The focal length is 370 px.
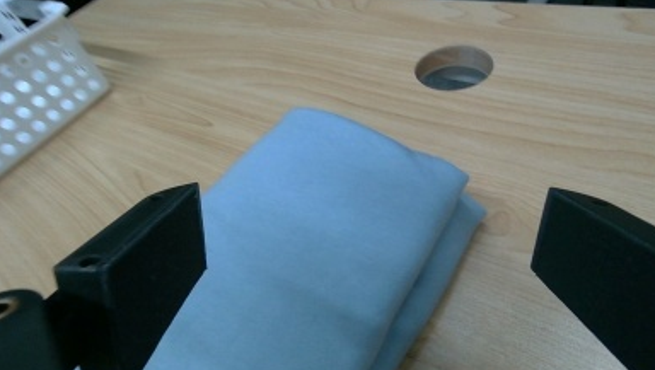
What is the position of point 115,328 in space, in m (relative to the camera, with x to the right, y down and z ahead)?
(-0.035, 0.024, 0.061)

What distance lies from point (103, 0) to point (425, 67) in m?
0.515

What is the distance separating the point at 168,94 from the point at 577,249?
319mm

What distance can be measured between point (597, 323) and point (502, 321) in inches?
2.94

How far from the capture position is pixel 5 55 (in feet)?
0.888

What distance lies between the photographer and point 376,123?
9.10 inches

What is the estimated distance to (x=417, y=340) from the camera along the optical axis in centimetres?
14.7

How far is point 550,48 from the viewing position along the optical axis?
236mm

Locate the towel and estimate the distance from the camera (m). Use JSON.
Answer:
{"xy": [328, 237], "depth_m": 0.141}

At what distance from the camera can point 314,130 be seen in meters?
0.174

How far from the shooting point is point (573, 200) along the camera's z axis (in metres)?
0.079

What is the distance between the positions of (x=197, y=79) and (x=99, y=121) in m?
0.091

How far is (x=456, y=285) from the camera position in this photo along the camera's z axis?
15.6cm

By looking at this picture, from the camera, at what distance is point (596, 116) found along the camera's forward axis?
0.193m

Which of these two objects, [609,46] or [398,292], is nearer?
[398,292]

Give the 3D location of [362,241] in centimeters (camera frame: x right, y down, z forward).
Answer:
(1.3, 2.1, 13.8)

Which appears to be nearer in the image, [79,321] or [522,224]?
[79,321]

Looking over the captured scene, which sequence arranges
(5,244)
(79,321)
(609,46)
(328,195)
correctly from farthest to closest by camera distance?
(5,244) → (609,46) → (328,195) → (79,321)
